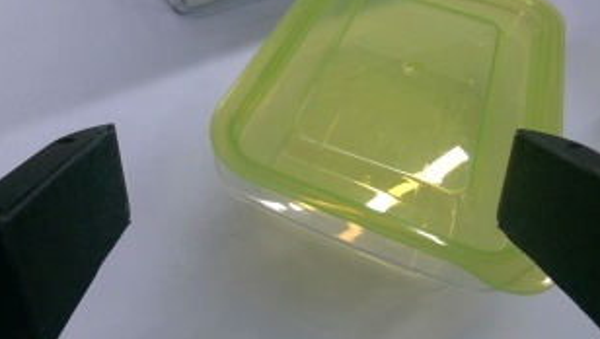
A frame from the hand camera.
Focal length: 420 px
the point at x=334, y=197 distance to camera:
0.126 meters.
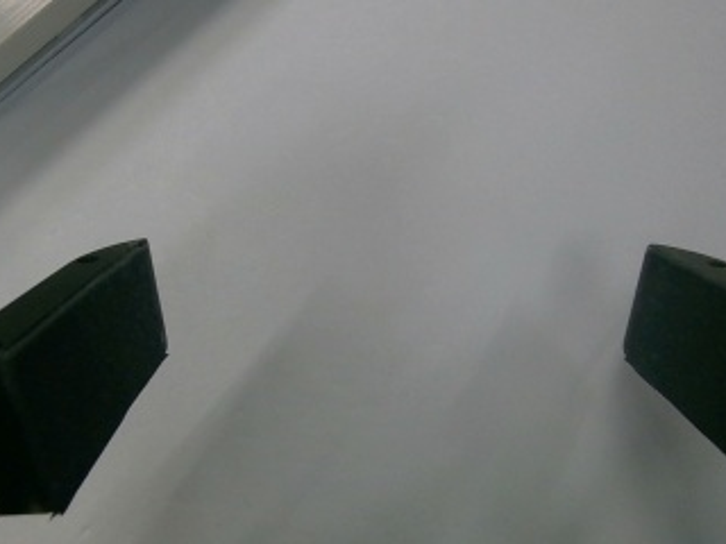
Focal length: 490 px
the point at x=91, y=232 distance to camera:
0.145 meters.
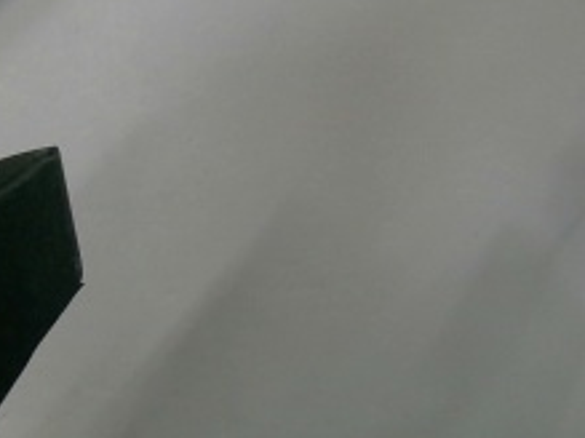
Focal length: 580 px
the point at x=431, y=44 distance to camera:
0.135 meters.
